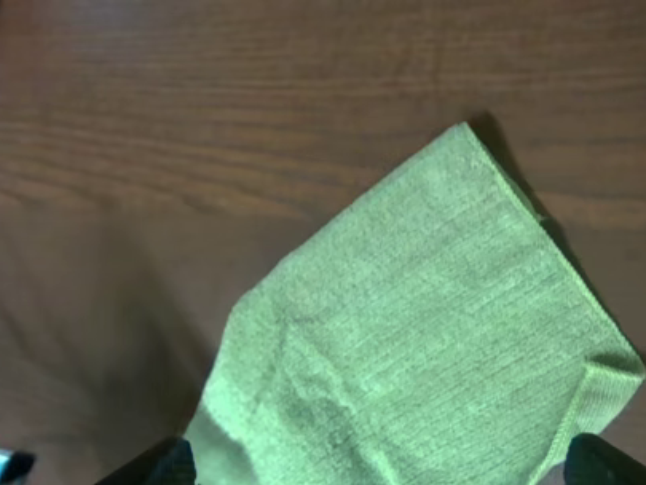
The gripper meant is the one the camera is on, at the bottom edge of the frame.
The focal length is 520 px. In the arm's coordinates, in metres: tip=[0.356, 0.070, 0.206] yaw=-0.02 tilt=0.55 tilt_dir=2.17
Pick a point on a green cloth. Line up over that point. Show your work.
Green cloth: pixel (426, 353)
Going straight down, the gripper lands at: (499, 349)
Offset right in the picture ≈ -0.044 m
Offset up in the picture ≈ -0.004 m
Picture right, in the arm's axes = (cos(yaw), sin(yaw)) = (cos(-0.02), sin(-0.02)) = (1.000, -0.020)
Picture up, in the arm's axes = (-sin(yaw), cos(yaw)) = (0.020, 1.000)
Move = offset right * picture right + offset up * picture up = -0.044 * (1.000, -0.020) + (-0.004) * (0.020, 1.000) = (-0.044, -0.003) m
New position = tip + move = (0.356, 0.070) + (-0.044, -0.003) = (0.312, 0.067) m
Distance to move = sqrt((-0.044)^2 + (-0.003)^2) = 0.044 m
Lined up before the move (within 0.02 m)? 0.044 >= 0.02, so no
